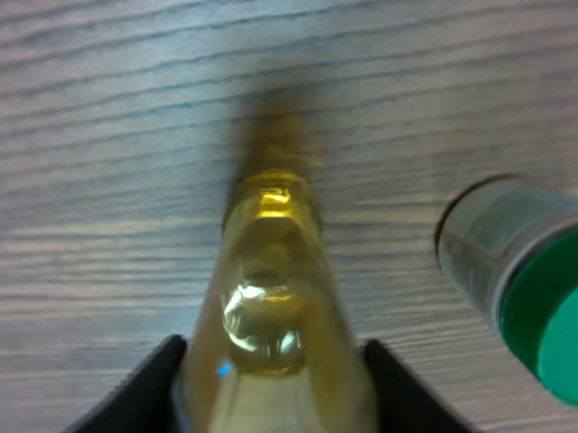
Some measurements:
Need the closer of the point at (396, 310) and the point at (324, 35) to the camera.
the point at (324, 35)
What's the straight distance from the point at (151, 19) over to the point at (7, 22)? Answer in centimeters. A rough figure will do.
6 centimetres
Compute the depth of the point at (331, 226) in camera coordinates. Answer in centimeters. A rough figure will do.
20 centimetres
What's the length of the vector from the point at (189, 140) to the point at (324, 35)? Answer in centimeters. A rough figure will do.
8 centimetres
